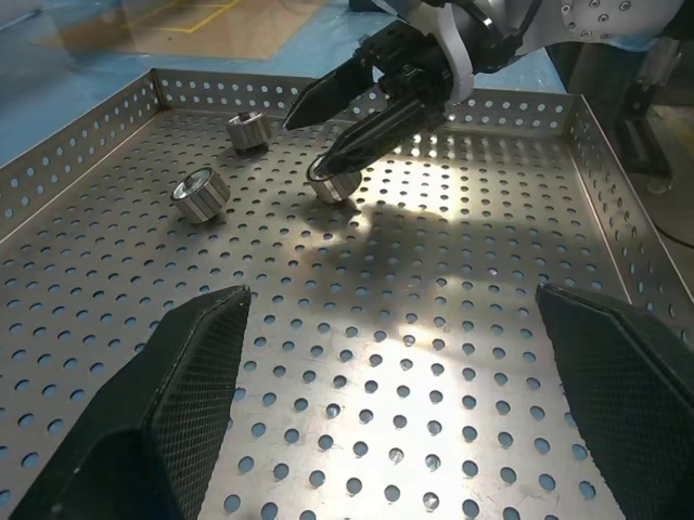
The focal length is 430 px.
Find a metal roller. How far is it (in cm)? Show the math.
Pixel: (201, 194)
Endpoints: (182, 212), (220, 178)
Span in pixels = sqrt((220 - 182)^2 + (212 - 178)^2) = 51 px
Physical span ≈ 3.4 cm
Distance from the camera = focal length * physical span / span in pixels = 430 * 3.4 / 51 = 28.7 cm
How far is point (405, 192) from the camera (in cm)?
32.2
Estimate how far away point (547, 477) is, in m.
0.170
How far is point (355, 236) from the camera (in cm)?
28.3
